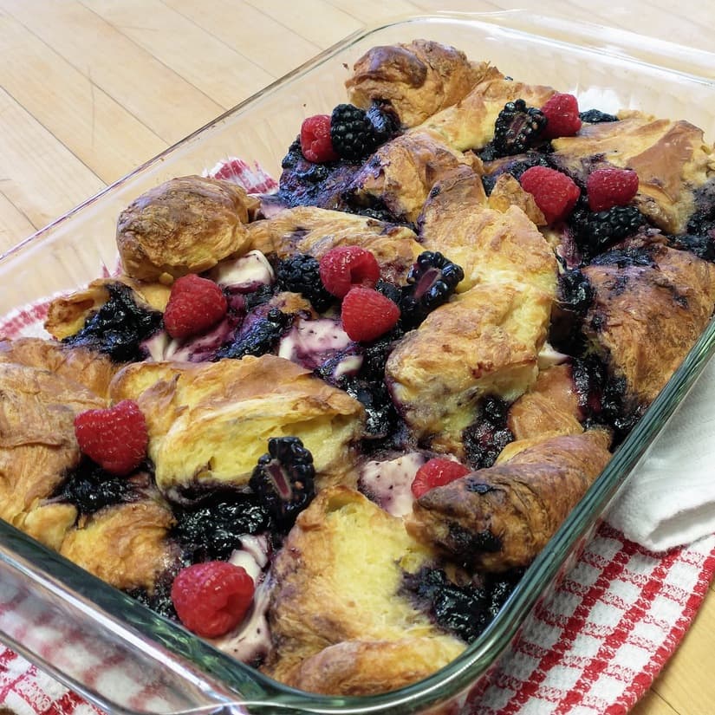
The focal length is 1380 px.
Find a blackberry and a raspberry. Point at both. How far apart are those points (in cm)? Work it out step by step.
Blackberry: pixel (284, 480), depth ≈ 38.8 cm
Raspberry: pixel (212, 597), depth ≈ 36.4 cm
Gap across the image ≈ 3.4 cm
Depth gap = 38.8 − 36.4 = 2.4 cm
Distance = √(gap across the image² + depth gap²) = √(3.4² + 2.4²) = 4.2 cm
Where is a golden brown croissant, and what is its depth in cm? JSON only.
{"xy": [237, 419], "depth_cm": 40.0}
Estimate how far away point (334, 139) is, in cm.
53.3
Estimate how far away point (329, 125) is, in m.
0.545
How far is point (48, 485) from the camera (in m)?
0.400
